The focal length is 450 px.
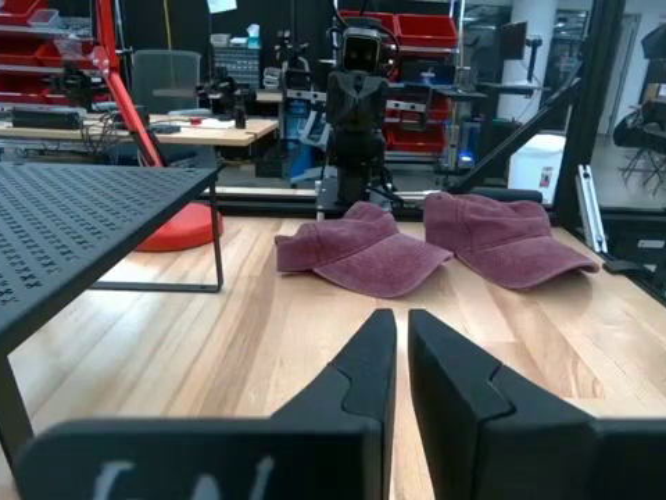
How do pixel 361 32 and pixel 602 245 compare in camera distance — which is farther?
pixel 602 245

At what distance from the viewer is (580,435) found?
0.035 meters

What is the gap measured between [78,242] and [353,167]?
0.508 m

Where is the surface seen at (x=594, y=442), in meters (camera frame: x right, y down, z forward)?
(0.020, 0.015, 0.033)

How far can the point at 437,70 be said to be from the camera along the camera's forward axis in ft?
13.810

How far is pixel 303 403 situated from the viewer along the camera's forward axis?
6.3cm

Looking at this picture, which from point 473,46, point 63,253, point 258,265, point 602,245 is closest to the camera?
point 63,253

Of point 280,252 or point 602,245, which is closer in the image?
point 280,252

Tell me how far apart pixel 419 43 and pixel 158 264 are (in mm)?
4096

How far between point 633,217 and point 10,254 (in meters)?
0.856

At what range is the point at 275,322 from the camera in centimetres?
45.4

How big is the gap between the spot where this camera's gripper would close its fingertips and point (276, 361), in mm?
304

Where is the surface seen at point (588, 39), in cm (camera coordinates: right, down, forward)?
(38.9, -32.0, 65.5)

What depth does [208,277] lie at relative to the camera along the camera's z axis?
1.784 ft

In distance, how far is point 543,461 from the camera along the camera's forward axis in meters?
0.041

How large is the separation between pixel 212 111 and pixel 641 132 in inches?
96.11

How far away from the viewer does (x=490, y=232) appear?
57.5cm

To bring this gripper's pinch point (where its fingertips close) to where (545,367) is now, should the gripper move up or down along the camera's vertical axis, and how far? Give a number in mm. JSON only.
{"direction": "down", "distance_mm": 85}

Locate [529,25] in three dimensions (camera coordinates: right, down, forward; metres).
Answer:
(1.826, -2.085, 4.054)

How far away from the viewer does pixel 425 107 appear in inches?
22.36

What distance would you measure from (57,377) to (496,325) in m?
0.397

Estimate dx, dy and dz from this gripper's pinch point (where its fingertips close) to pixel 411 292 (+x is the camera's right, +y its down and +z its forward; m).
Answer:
(0.074, 0.029, 0.407)

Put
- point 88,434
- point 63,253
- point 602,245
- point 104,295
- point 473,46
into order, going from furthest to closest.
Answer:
point 473,46
point 602,245
point 104,295
point 63,253
point 88,434

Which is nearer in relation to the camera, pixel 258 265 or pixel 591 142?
pixel 258 265

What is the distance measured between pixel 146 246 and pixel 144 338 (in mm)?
222

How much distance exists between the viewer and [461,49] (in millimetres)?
4169

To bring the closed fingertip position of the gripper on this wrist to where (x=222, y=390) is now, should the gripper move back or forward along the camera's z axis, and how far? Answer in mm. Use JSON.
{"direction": "forward", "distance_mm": 251}
